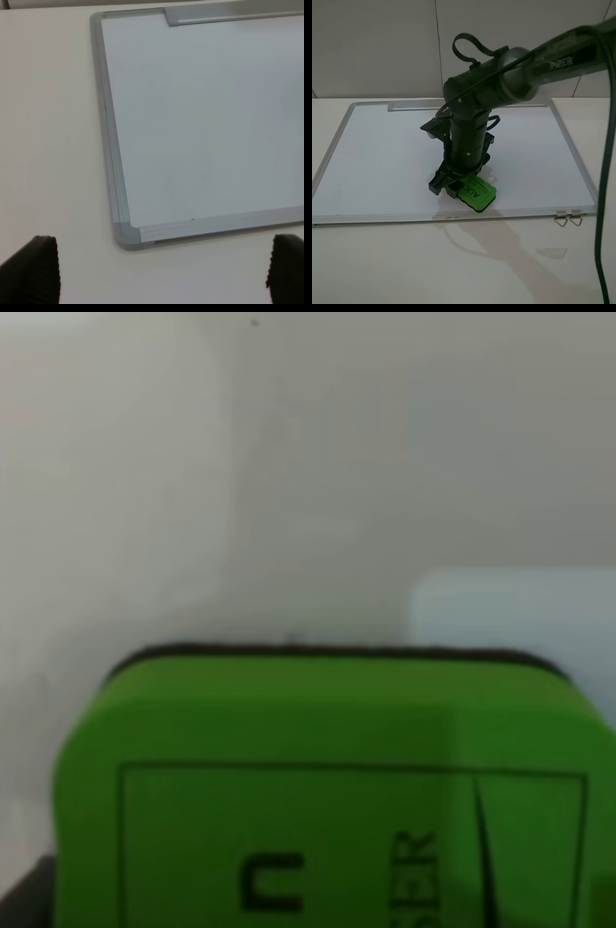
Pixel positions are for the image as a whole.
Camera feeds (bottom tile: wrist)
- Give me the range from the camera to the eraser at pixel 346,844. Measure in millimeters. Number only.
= 93
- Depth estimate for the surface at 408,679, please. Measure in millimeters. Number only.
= 96
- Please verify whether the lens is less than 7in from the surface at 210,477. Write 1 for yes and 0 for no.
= 1
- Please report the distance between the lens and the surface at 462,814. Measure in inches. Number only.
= 3.6
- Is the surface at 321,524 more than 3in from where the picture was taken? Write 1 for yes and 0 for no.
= 1
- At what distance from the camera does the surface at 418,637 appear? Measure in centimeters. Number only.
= 11.0
